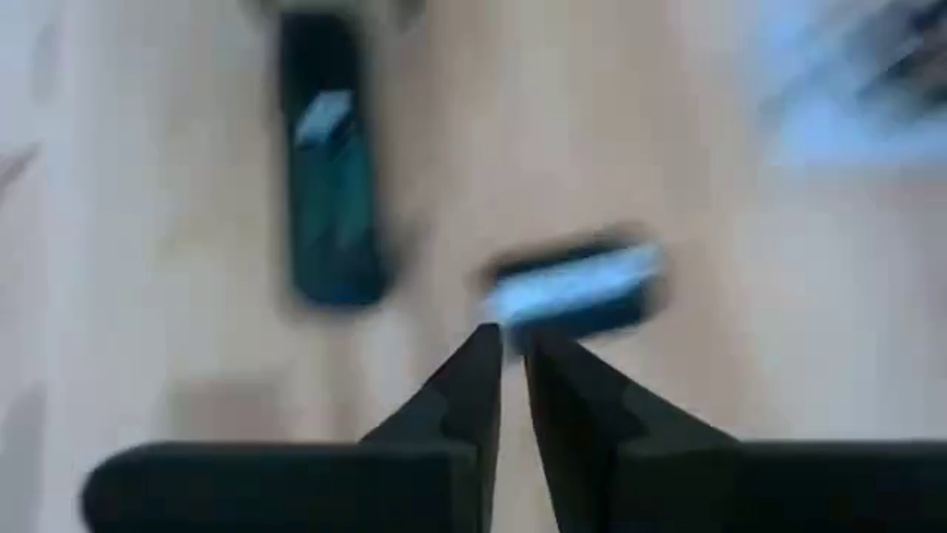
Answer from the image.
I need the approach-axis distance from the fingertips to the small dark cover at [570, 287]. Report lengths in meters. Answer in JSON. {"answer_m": 0.083}
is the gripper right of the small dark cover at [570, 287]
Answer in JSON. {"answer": false}
